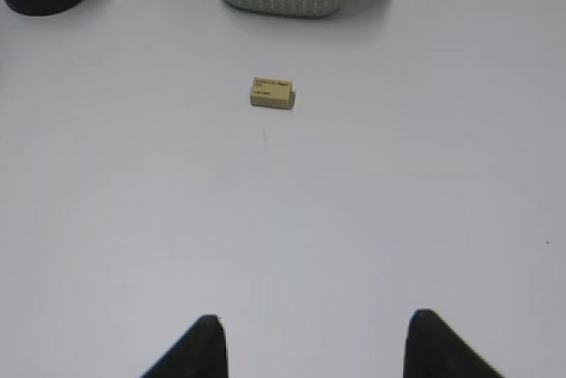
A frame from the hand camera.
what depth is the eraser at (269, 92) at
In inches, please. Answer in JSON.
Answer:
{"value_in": 17.1}
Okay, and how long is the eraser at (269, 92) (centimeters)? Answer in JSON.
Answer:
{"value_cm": 3.4}
